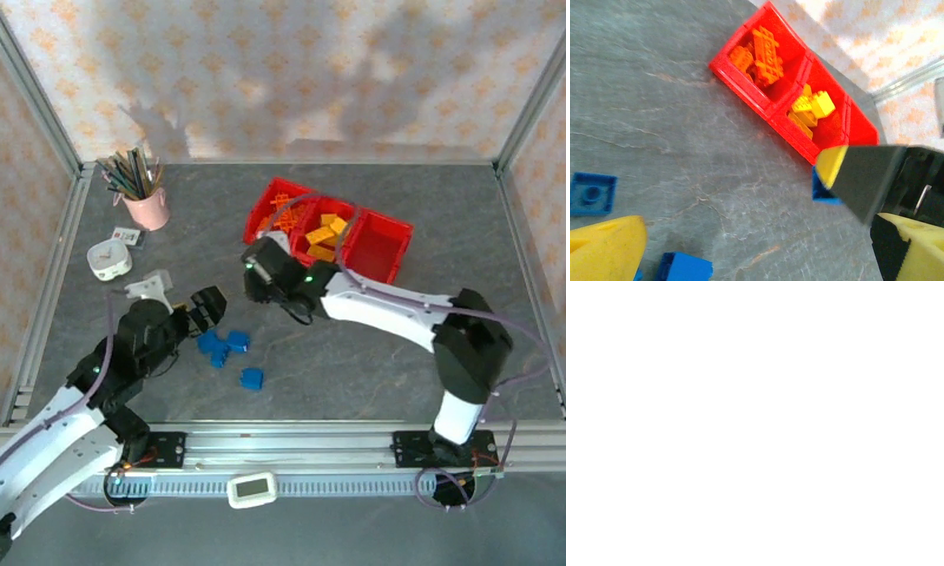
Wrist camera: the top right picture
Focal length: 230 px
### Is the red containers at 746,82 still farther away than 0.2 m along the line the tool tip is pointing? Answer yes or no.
Yes

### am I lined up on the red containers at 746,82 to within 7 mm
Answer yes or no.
No

